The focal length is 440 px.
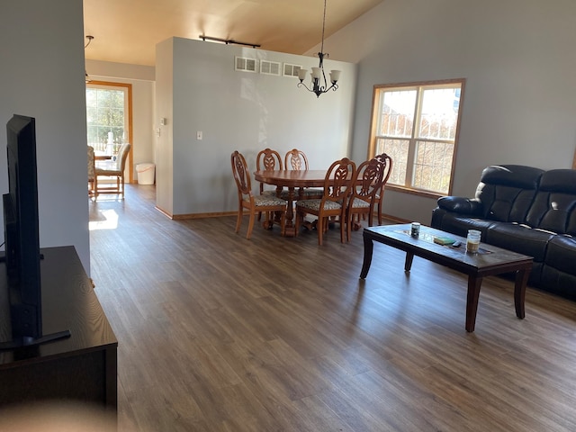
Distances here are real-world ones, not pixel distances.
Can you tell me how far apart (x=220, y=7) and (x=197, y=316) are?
4822 mm

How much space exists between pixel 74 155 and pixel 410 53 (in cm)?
499

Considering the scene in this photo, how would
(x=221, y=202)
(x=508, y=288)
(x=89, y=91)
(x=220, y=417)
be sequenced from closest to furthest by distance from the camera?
(x=220, y=417) → (x=508, y=288) → (x=221, y=202) → (x=89, y=91)

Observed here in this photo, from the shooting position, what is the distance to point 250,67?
6387 mm

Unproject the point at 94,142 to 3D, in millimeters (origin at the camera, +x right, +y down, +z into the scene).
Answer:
(-3949, -1500, 9039)

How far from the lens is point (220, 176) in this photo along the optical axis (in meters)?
6.45

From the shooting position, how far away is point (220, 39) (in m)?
7.27

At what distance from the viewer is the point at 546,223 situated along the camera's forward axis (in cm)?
452

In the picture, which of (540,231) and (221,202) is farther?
(221,202)

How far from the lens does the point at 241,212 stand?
555 cm

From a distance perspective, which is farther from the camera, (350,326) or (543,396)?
(350,326)

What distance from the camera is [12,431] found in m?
1.25

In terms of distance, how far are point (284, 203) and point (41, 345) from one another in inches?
167

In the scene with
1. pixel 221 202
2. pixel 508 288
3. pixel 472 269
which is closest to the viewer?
pixel 472 269

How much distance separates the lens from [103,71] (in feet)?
28.0

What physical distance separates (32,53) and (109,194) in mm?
5086

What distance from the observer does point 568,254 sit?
3779mm

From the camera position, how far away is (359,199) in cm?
582

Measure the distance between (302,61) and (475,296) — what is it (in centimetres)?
491

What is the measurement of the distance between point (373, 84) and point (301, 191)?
102 inches

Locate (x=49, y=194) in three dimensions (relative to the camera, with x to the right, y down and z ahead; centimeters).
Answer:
(-176, -16, 325)

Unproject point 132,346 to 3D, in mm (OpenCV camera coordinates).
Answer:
(-935, 783, 2660)

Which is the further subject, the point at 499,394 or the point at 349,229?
the point at 349,229
